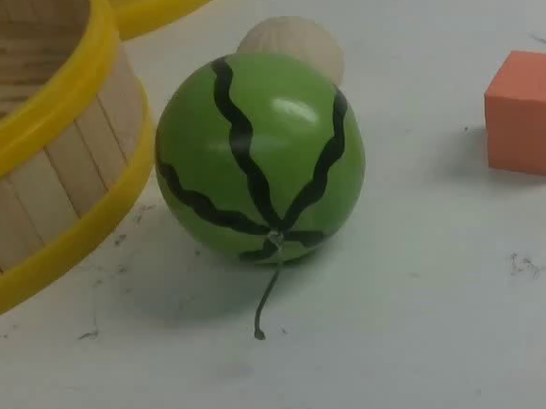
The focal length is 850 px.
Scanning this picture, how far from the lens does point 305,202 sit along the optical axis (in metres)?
0.289

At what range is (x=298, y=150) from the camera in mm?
284

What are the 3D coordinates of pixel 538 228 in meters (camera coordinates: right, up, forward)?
(0.096, -0.008, 0.302)

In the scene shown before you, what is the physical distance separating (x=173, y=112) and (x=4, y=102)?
15.3 cm

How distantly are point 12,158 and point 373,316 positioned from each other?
0.462 feet

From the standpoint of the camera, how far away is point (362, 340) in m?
0.284

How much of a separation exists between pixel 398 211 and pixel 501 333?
0.076 metres

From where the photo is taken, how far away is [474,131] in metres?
0.355

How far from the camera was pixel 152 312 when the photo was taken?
32.2cm

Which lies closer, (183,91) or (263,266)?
(183,91)

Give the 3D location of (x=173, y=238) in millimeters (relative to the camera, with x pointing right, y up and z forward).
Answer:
(-40, -14, 353)

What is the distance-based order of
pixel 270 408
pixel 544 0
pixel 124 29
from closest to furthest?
pixel 270 408, pixel 544 0, pixel 124 29

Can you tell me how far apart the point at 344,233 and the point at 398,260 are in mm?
28

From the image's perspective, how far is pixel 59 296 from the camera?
0.343m

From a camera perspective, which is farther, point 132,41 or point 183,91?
point 132,41

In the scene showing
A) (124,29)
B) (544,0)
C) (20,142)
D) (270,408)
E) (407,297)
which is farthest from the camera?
(124,29)

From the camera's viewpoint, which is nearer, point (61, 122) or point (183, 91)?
point (183, 91)

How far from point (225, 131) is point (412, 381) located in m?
0.100

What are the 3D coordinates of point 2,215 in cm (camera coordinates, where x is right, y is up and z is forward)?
(-9.8, -0.5, 32.8)

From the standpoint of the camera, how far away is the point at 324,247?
0.325 m

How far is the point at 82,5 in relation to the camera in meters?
0.411

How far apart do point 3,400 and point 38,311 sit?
42 millimetres

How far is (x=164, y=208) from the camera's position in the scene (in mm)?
370
